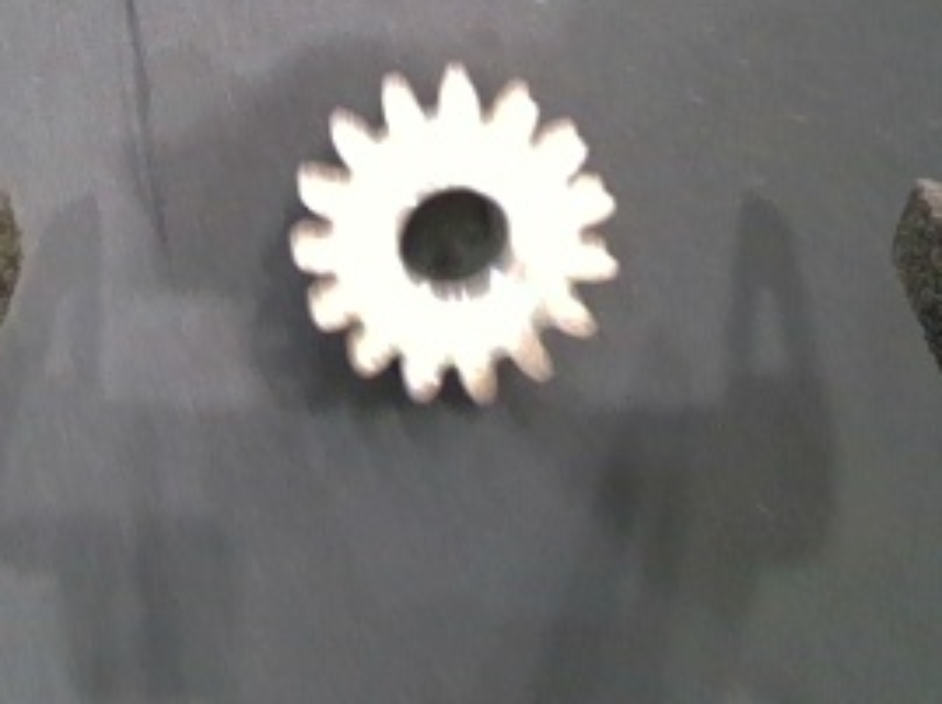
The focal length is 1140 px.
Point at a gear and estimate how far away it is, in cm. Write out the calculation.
Pixel: (449, 246)
Endpoints: (453, 68), (453, 369)
Span in the image = 369 - 68 = 301 px
Physical span: about 3.9 cm
Depth = focal length * physical span / span in the image = 1140 * 3.9 / 301 = 14.8 cm
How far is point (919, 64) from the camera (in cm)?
16.8
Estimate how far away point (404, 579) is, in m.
0.18
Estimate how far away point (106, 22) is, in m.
0.17
